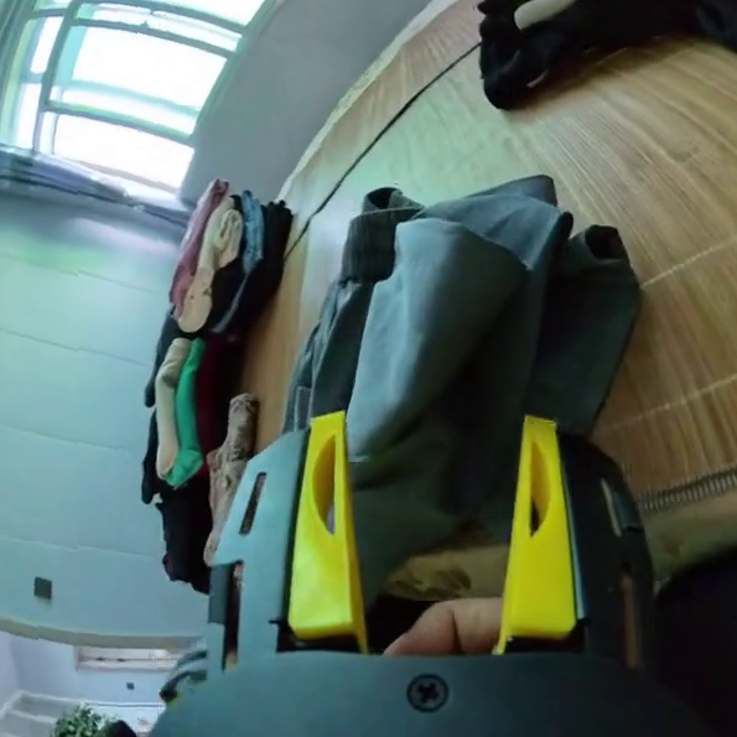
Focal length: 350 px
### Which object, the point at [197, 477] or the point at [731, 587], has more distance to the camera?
I'd go with the point at [197, 477].

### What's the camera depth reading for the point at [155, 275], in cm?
Maybe 253.2 centimeters.

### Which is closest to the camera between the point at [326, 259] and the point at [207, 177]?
Should be the point at [326, 259].

